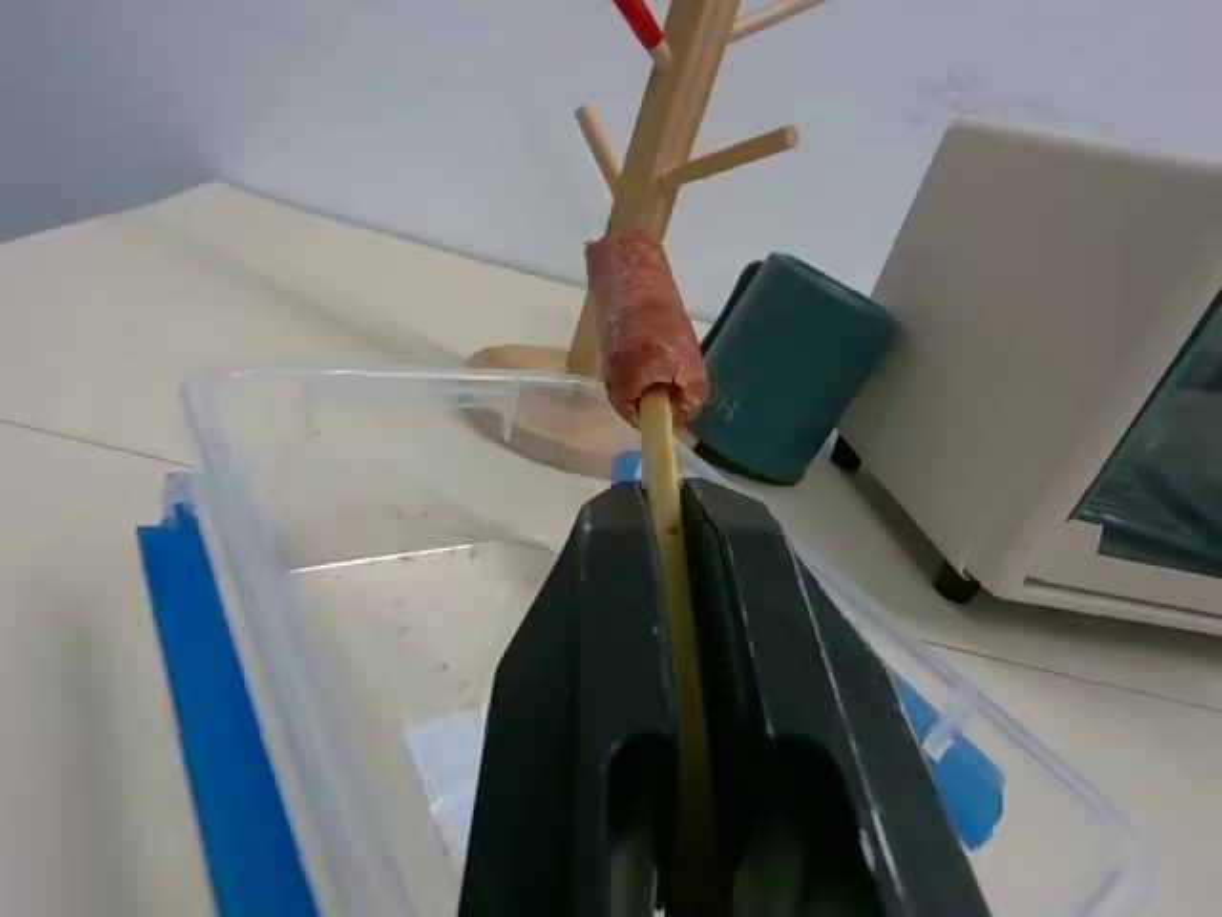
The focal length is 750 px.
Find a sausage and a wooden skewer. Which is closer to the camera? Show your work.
Sausage: at (646, 335), depth ≈ 12.6 cm
Wooden skewer: at (783, 138), depth ≈ 28.1 cm
Depths: 12.6 < 28.1
Closer: sausage
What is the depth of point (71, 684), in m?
0.182
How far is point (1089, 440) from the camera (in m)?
0.277
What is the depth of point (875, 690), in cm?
6.3
